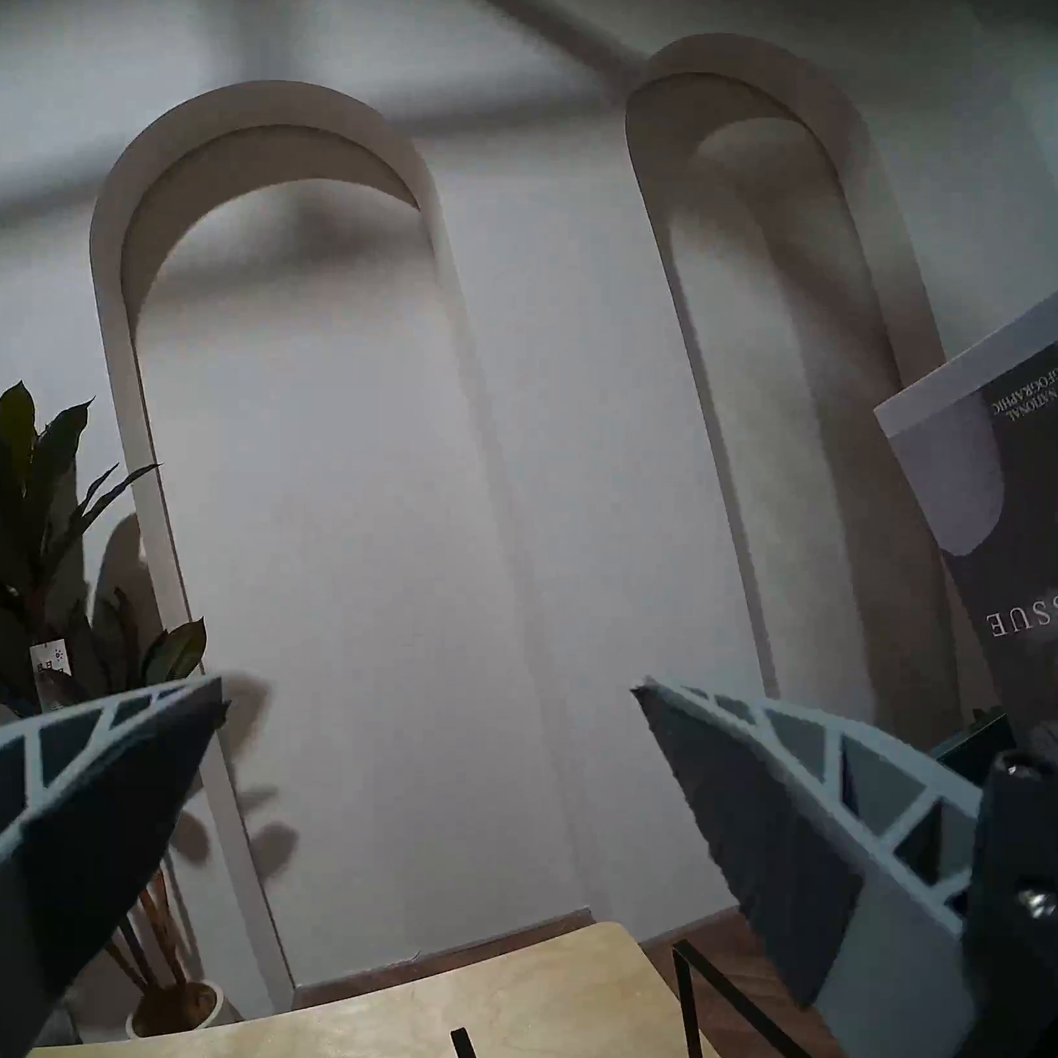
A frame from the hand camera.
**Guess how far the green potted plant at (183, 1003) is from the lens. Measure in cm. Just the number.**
116.6

